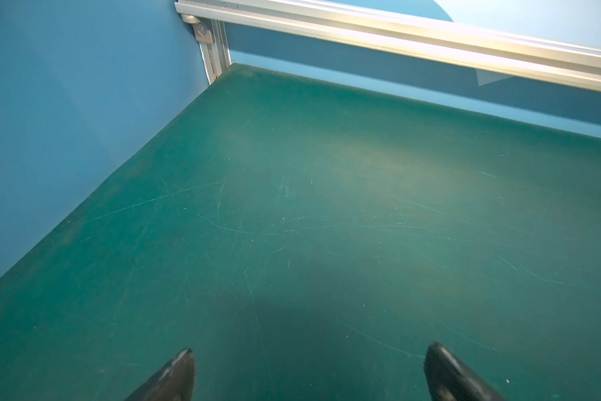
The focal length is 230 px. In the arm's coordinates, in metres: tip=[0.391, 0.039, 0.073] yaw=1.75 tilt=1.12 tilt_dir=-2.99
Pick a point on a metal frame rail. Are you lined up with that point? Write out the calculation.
Metal frame rail: at (411, 38)
Spot straight below the gripper: (300, 376)
Gap right in the picture: about 0.122 m
Gap up in the picture: about 0.309 m
Picture right, in the arm's axes = (cos(yaw), sin(yaw)) = (cos(1.75), sin(1.75)) = (-0.178, 0.984)
Picture up, in the arm's axes = (-sin(yaw), cos(yaw)) = (-0.984, -0.178)
Move = gap right * picture right + gap up * picture up = 0.122 * (-0.178, 0.984) + 0.309 * (-0.984, -0.178) = (-0.326, 0.065) m
New position = tip + move = (0.391, 0.039) + (-0.326, 0.065) = (0.065, 0.104) m
Distance to move = sqrt((-0.326)^2 + 0.065^2) = 0.332 m
Lined up (within 0.02 m)? 0.332 >= 0.02, so no
